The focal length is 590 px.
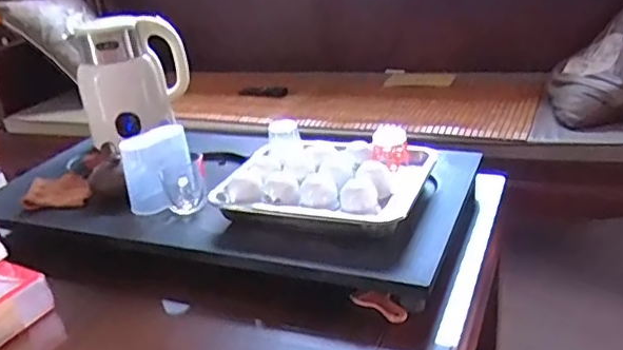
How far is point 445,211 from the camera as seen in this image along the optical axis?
83.6 cm

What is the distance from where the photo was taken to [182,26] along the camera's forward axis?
106.36 inches

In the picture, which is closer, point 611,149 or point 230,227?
point 230,227

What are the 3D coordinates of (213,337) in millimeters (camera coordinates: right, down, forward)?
(-110, 182, 664)

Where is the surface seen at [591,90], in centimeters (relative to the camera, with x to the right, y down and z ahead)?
(71.2, -21.5, 148.5)

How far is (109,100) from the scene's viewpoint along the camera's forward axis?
1.130 m

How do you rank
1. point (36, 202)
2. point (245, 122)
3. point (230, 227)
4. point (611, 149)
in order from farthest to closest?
point (245, 122) → point (611, 149) → point (36, 202) → point (230, 227)

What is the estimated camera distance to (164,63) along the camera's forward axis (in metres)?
1.164

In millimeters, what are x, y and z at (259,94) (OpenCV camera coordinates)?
(-163, -254, 1865)

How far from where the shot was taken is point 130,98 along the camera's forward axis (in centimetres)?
114.1

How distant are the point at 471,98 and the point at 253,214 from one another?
1185 millimetres

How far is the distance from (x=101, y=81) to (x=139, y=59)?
0.081 m

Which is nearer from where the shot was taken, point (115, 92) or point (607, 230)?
point (115, 92)

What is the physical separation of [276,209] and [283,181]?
54 mm

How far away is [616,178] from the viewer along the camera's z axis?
1355 mm

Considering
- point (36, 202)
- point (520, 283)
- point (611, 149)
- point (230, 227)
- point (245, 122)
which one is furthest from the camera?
point (245, 122)

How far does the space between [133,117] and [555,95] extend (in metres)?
1.079

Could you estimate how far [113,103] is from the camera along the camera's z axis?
1136 millimetres

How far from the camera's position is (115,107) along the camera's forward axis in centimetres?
113.8

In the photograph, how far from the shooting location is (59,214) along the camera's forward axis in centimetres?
96.1

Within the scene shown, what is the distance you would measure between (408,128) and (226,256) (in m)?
0.860

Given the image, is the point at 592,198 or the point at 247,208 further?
the point at 592,198

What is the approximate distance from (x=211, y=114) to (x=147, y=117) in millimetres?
584
